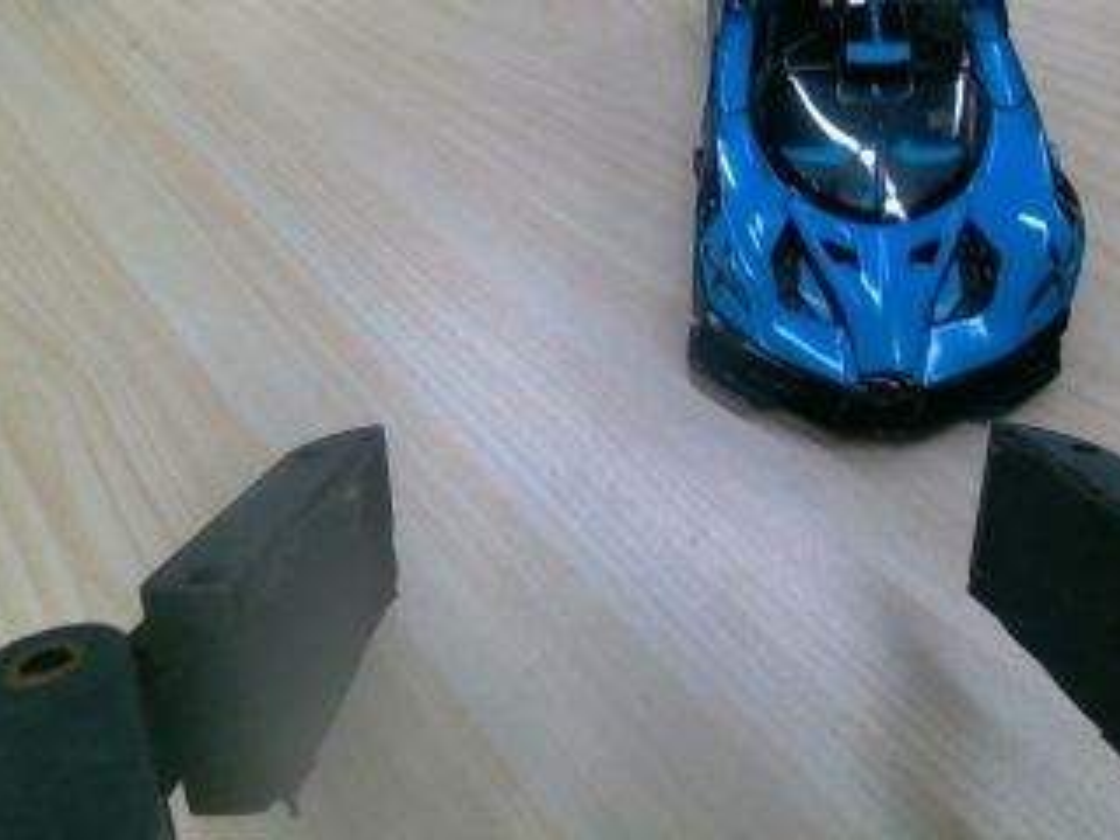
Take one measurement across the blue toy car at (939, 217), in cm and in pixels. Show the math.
True size ≈ 6.6 cm
Edge pixels: (698, 217), (1079, 217)
Size in the image = 1079 - 698 = 381 px
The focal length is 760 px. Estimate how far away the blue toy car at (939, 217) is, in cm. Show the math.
Depth = focal length · true size / size in the image = 760 · 6.6 / 381 = 13.2 cm
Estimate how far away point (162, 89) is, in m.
0.221
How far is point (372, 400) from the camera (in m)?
0.154
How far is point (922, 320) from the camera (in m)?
0.128
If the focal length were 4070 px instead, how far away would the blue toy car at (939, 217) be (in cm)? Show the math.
Depth = focal length · true size / size in the image = 4070 · 6.6 / 381 = 70.5 cm
